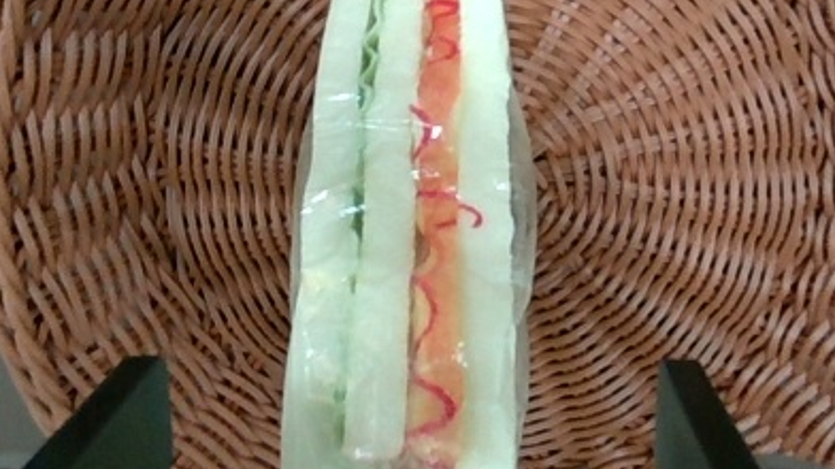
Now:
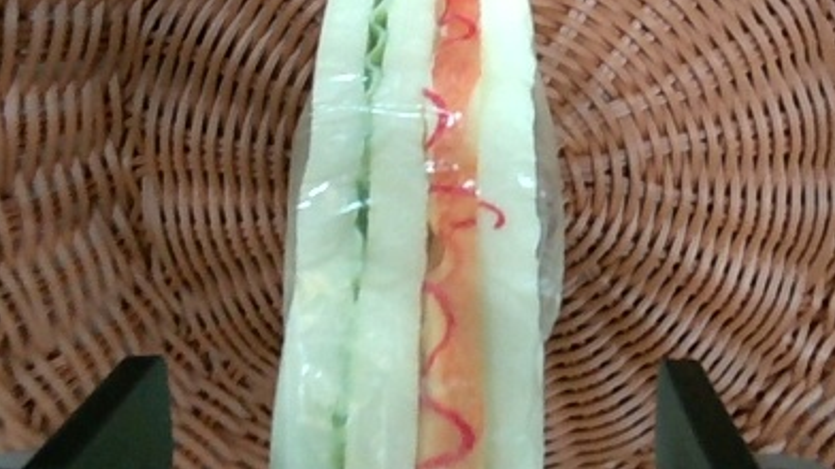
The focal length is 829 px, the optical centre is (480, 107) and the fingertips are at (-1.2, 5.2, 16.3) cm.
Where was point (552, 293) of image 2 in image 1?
[524, 282]
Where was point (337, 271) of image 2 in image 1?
[336, 268]
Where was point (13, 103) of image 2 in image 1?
[50, 124]
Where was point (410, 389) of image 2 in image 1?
[400, 368]
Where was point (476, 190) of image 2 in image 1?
[456, 194]
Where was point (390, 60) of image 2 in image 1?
[381, 80]
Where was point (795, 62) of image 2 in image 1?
[757, 67]
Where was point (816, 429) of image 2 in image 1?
[787, 403]
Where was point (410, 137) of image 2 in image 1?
[398, 149]
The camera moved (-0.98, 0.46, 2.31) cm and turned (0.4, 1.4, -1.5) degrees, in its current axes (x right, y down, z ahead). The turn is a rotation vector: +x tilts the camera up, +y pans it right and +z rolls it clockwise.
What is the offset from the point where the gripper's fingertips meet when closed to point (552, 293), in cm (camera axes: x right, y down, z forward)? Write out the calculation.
Same point in image 1: (524, 282)
Lens distortion: small
With the camera's turn undone = (524, 282) rotated by (-0.4, -1.4, 1.5) degrees = (499, 289)
Parallax in x = 499 - 552 = -53 px
Pixels from centre = 499 - 480 = 19 px
Depth = (focal length * move right - pixels from centre * move ahead) / parallax = (829 * (-0.98) - 19 * 2.31) / (-53) = (-812.42 - 43.89) / (-53) = -856.31 / (-53) = 16.2 cm
Right of the camera = (x - centre x) * depth / focal length = (552 - 480) * 16.2 / 829 = 1.4 cm
Down from the camera = (y - centre y) * depth / focal length = (293 - 107) * 16.2 / 829 = 3.6 cm
Offset = (right, down, depth) - fingertips = (1.4, 3.6, 16.2) - (-1.2, 5.2, 16.3) = (2.6, -1.6, -0.1) cm
Between the fingers? maybe
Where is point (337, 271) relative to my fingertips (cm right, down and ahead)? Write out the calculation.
Same point in image 1: (336, 268)
Lens distortion: small
With the camera's turn undone = (336, 268) rotated by (-0.4, -1.4, 1.5) degrees = (311, 271)
Parallax in x = 311 - 337 = -26 px
Pixels from centre = 311 - 480 = -169 px
Depth = (focal length * move right - pixels from centre * move ahead) / parallax = (829 * (-0.98) - (-169) * 2.31) / (-26) = (-812.42 - (-390.39)) / (-26) = -422.03 / (-26) = 16.2 cm
Right of the camera = (x - centre x) * depth / focal length = (337 - 480) * 16.2 / 829 = -2.8 cm
Down from the camera = (y - centre y) * depth / focal length = (271 - 107) * 16.2 / 829 = 3.2 cm
Offset = (right, down, depth) - fingertips = (-2.8, 3.2, 16.2) - (-1.2, 5.2, 16.3) = (-1.6, -2.0, -0.1) cm
Between the fingers? no
